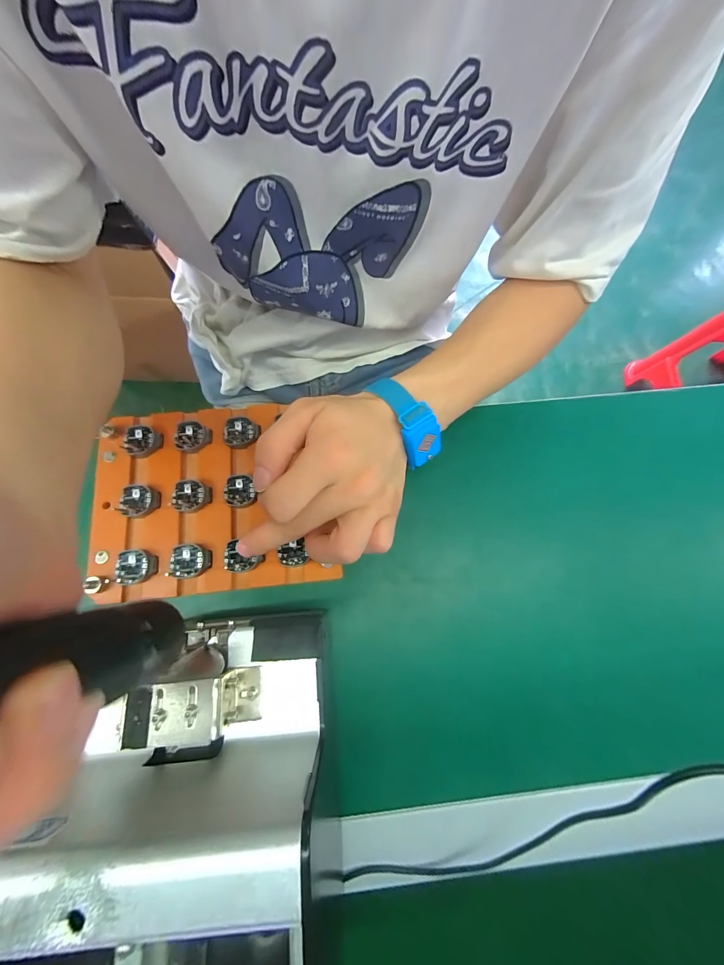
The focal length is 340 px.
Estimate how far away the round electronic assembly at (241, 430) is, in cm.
28.2
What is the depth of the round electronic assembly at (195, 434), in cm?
28.0
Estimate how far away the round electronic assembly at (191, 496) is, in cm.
26.8
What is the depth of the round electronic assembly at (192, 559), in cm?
25.6
